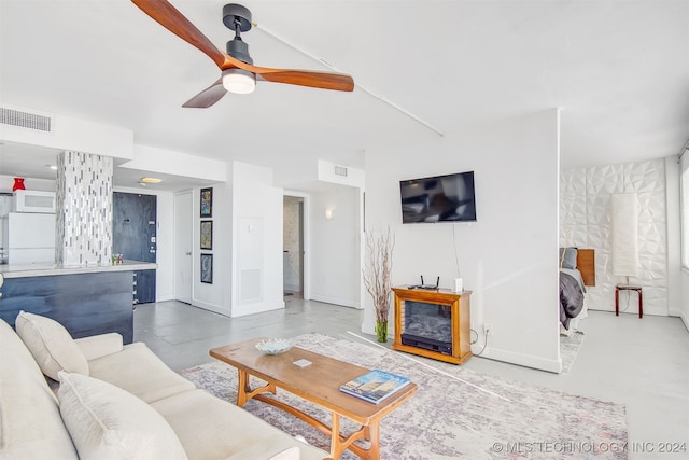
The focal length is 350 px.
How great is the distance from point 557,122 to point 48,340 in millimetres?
4209

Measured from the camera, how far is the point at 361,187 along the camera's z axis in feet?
21.0

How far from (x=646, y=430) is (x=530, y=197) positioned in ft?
6.73

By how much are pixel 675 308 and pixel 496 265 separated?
3932 millimetres

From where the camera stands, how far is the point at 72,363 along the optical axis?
5.88 feet

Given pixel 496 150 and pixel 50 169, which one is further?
pixel 50 169

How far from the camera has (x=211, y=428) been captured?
150 cm

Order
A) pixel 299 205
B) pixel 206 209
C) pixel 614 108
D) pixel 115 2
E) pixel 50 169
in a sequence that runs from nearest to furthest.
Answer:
pixel 115 2, pixel 614 108, pixel 50 169, pixel 206 209, pixel 299 205

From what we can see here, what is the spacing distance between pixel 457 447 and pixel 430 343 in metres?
1.64

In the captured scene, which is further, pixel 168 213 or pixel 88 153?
pixel 168 213

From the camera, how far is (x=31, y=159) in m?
4.13

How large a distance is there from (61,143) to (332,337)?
3.67 metres

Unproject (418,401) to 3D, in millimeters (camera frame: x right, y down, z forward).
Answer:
(574, 1332, 2705)

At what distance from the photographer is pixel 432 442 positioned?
2174 mm

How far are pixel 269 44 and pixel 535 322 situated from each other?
343 centimetres

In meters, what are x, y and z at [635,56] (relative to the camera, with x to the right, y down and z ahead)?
(2.02, -1.20, 2.42)

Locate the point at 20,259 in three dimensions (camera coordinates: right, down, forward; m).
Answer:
(-4.66, 0.42, 5.01)

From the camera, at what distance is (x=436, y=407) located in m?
2.61

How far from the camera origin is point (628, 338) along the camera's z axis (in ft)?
14.1

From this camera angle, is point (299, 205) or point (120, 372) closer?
point (120, 372)

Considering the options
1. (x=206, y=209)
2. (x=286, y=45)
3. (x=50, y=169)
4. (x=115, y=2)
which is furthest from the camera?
(x=206, y=209)

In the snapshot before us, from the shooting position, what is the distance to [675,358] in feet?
11.8

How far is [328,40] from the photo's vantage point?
7.25ft
